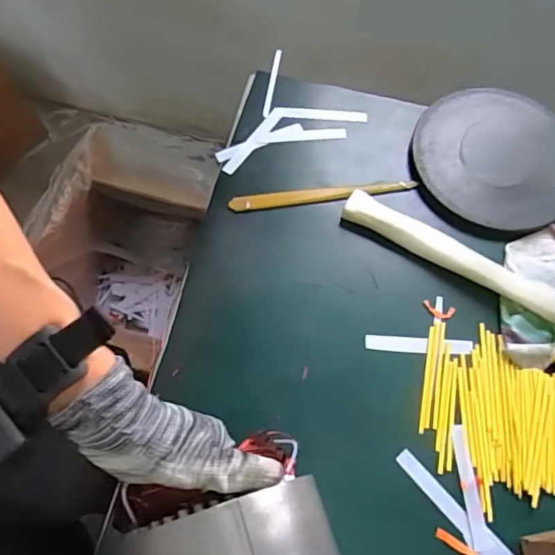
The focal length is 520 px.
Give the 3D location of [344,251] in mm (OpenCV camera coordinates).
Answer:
(74, -29, 580)

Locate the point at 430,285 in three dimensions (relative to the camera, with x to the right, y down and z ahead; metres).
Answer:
(0.164, 0.009, 0.560)

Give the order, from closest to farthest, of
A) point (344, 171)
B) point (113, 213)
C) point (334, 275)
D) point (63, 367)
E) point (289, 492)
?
point (63, 367), point (289, 492), point (334, 275), point (344, 171), point (113, 213)

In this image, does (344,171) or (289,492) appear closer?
(289,492)

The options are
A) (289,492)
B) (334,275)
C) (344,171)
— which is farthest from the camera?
(344,171)

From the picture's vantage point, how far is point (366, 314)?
0.546 metres

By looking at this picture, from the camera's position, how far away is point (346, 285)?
0.561 metres

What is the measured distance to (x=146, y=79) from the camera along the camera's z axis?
4.429ft

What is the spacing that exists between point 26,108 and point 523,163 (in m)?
1.204

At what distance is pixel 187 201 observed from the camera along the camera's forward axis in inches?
38.43

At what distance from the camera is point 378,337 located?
1.757ft

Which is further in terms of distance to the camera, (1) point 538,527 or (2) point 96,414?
(1) point 538,527

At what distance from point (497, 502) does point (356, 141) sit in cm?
41.9

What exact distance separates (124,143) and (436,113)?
1.995 ft

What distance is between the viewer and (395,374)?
51.9cm

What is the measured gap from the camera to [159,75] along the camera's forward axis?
1.332 m

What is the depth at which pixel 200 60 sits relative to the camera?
1256mm

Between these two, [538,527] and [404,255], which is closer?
[538,527]

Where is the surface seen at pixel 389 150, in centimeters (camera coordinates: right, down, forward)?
(13.5, -15.2, 63.4)

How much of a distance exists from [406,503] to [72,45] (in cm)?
127.4

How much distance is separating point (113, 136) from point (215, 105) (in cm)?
42.1

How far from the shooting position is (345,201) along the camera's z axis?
594 millimetres

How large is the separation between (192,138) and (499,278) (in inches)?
43.11
